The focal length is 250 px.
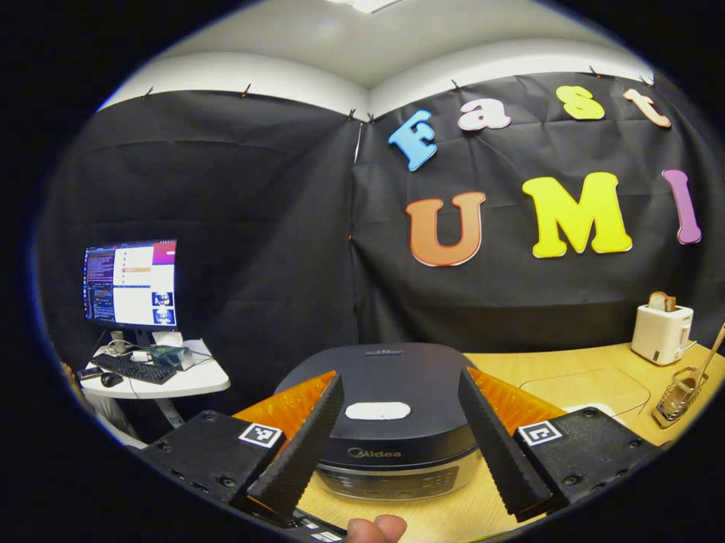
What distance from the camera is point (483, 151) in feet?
2.178

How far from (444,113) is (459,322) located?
3.158ft

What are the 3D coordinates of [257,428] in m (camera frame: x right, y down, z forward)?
(-0.046, 0.069, 0.070)

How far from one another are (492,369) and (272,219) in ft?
3.065

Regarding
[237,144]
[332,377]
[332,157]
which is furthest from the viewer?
[332,157]

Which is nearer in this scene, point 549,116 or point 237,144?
point 549,116

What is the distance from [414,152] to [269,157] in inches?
23.26

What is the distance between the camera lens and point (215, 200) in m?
0.723

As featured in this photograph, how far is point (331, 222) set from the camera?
100.7 centimetres

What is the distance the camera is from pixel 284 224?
0.899 m

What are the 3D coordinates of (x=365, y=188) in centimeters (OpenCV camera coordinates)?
(0.1, -41.8, 100.4)

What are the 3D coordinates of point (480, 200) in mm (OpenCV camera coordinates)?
(375, -265, 678)

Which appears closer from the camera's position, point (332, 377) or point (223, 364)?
point (332, 377)

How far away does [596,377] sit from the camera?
0.933 feet

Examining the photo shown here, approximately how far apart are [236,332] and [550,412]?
94.3cm

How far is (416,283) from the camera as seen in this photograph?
80.2cm

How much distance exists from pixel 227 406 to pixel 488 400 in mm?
1040

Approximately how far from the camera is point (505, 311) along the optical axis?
601mm

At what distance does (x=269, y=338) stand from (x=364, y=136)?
1.141 m

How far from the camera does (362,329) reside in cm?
97.4

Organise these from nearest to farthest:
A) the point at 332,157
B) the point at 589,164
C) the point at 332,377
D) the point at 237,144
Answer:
the point at 332,377
the point at 589,164
the point at 237,144
the point at 332,157

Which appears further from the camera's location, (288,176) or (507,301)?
(288,176)

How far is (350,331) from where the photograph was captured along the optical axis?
38.98 inches
